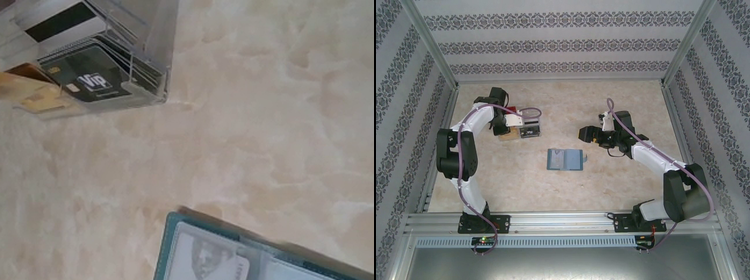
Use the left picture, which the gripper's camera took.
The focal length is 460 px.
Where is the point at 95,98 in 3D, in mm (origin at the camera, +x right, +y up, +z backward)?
(-70, 32, -359)

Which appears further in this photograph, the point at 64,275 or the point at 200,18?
the point at 64,275

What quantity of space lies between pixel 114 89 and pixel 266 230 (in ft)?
0.53

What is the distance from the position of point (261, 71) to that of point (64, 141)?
0.23 meters

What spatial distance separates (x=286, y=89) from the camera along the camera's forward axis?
9.59 inches

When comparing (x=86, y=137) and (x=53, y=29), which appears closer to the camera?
(x=53, y=29)

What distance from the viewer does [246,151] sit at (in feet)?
0.84

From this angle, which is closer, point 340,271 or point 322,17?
point 340,271

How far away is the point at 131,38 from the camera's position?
11.95 inches

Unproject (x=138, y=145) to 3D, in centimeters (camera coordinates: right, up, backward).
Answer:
(-3.5, -0.5, -33.3)

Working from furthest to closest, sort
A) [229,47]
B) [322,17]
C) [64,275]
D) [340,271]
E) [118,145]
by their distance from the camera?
[64,275] → [118,145] → [229,47] → [322,17] → [340,271]

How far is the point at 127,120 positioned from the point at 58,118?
117mm

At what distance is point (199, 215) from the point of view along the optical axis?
274 millimetres

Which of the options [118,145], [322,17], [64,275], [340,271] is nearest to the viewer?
[340,271]

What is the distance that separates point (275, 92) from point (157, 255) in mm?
130

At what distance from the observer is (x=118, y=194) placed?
0.34 m

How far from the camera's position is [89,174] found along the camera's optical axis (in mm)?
378

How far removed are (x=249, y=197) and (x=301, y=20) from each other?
9.7cm

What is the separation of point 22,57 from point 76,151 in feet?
0.29

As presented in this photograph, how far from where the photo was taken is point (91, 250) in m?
0.35

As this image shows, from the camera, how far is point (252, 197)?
246 millimetres

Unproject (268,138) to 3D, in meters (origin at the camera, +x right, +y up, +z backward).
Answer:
(0.044, 0.000, -0.246)

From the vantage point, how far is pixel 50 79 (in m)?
0.37
